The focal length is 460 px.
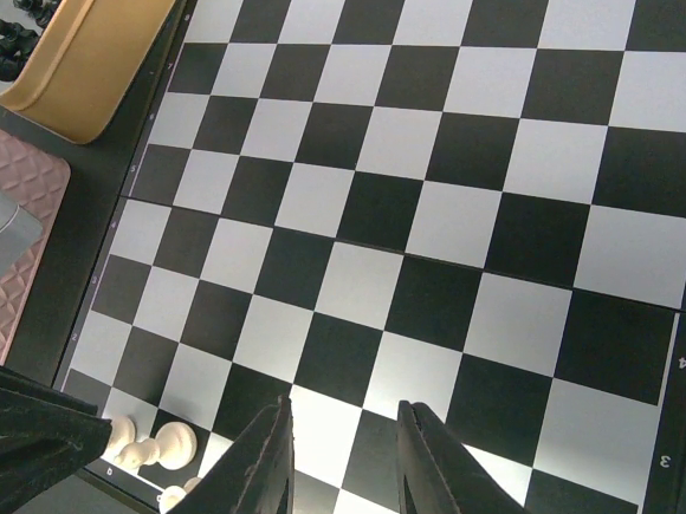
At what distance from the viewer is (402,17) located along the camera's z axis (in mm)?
218

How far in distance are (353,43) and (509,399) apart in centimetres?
17.4

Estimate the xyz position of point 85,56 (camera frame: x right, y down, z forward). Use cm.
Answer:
(-14.8, -11.6, 26.4)

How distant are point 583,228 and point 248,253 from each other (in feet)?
0.457

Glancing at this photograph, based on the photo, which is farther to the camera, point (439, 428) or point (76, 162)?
point (76, 162)

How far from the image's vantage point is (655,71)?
175 mm

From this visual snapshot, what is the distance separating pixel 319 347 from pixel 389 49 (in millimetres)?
140

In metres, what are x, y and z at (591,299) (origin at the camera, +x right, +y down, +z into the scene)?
(0.088, 0.015, 0.164)

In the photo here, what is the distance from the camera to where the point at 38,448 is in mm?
178

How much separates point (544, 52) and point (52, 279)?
292 mm

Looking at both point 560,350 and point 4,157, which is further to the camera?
point 4,157

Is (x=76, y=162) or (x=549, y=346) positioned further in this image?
(x=76, y=162)

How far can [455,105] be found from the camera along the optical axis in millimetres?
198

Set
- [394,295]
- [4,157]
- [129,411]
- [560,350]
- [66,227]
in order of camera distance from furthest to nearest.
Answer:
[66,227], [4,157], [129,411], [394,295], [560,350]

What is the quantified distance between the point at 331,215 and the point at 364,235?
0.019 m

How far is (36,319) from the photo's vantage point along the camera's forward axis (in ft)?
0.903

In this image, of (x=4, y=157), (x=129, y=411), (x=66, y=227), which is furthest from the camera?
(x=66, y=227)

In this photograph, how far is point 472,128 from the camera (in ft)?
0.635

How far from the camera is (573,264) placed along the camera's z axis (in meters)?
0.168

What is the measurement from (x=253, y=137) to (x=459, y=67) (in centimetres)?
10.1

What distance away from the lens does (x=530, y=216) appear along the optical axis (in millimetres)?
177

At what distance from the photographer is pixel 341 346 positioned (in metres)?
0.189

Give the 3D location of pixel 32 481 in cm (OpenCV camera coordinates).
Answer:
(-11.7, 8.5, 16.8)
